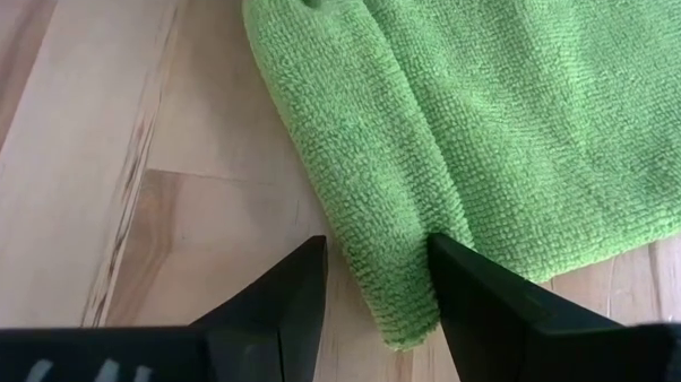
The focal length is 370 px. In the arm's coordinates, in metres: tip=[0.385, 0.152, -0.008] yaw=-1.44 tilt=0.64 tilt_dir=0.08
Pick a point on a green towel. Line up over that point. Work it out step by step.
Green towel: pixel (352, 153)
Spot straight below the gripper: (379, 249)
Offset right in the image ≈ -0.007 m
Offset up in the image ≈ 0.028 m
Image right, in the arm's axes = (cos(yaw), sin(yaw)) = (cos(-1.44), sin(-1.44)) = (0.130, -0.991)
Image up, in the arm's axes = (-sin(yaw), cos(yaw)) = (0.991, 0.130)
Move = offset right × image right + offset up × image up = -0.007 × (0.130, -0.991) + 0.028 × (0.991, 0.130) = (0.027, 0.011) m
Goal = tip + move = (0.385, 0.152) + (0.027, 0.011) = (0.412, 0.163) m
Distance to move = √(0.027² + 0.011²) = 0.029 m
Lined up before the move (within 0.02 m)? 0.029 ≥ 0.02, so no
